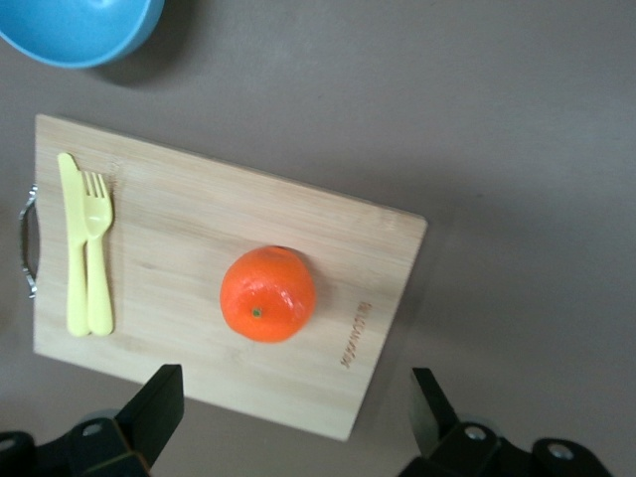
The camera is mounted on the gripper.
Distance from camera: which is greater, the spot at (366,443) or the spot at (66,129)?
spot at (366,443)
Distance from camera: which is greater, the spot at (315,35) or the spot at (570,388)?
spot at (570,388)
distance the spot at (362,201) and the spot at (315,35)
[centimeters]
13.1
Work out how far the spot at (232,155) is from the camera's viewpoint. [centimeters]
32.1
How far apart, point to point, are the spot at (460,254) and the spot at (232,155)? [centimeters]
21.2
Using depth, how far is the spot at (66,129) from the spot at (366,443)? [centimeters]
40.6
What's the depth to the spot at (460,254)? [centimeters]
33.1
Tell me how far into the scene the spot at (362,201) sits, measured from the camera. [centimeters]
31.4
